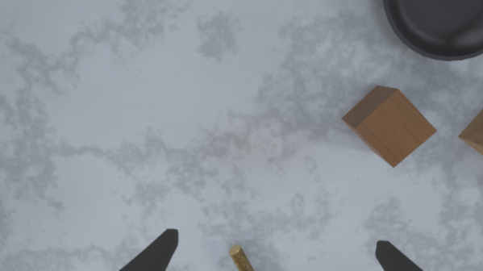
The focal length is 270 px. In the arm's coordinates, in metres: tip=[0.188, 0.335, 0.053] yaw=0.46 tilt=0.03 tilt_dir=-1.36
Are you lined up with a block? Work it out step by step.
Block: at (389, 124)
Going straight down, the gripper lands at: (271, 156)
Offset right in the image ≈ 0.078 m
Offset up in the image ≈ 0.040 m
Image right, in the arm's axes = (cos(yaw), sin(yaw)) = (cos(0.46), sin(0.46)) = (0.896, 0.444)
Image up, in the arm's axes = (-sin(yaw), cos(yaw)) = (-0.444, 0.896)
Move = offset right · image right + offset up · image up = 0.078 · (0.896, 0.444) + 0.040 · (-0.444, 0.896) = (0.052, 0.070) m
Target = tip + move = (0.188, 0.335) + (0.052, 0.070) = (0.240, 0.405) m
Distance to move = √(0.052² + 0.070²) = 0.087 m
Lined up (within 0.02 m)? 0.087 ≥ 0.02, so no
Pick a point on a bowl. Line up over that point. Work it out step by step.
Bowl: at (451, 15)
Going straight down, the gripper lands at: (271, 156)
Offset right in the image ≈ 0.124 m
Offset up in the image ≈ 0.116 m
Image right, in the arm's axes = (cos(yaw), sin(yaw)) = (cos(0.46), sin(0.46)) = (0.896, 0.444)
Image up, in the arm's axes = (-sin(yaw), cos(yaw)) = (-0.444, 0.896)
Move = offset right · image right + offset up · image up = 0.124 · (0.896, 0.444) + 0.116 · (-0.444, 0.896) = (0.060, 0.159) m
Target = tip + move = (0.188, 0.335) + (0.060, 0.159) = (0.248, 0.494) m
Distance to move = √(0.060² + 0.159²) = 0.170 m
Already lined up (within 0.02 m)? 0.170 ≥ 0.02, so no
